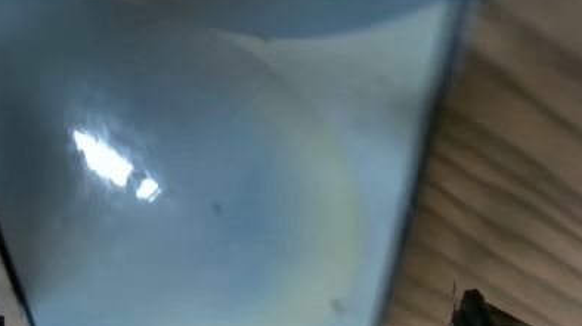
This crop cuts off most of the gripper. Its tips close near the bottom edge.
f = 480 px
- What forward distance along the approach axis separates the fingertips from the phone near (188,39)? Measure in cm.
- 0.5 centimeters.
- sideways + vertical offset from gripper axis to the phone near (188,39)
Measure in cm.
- 0.6 centimeters left, 5.5 centimeters up.
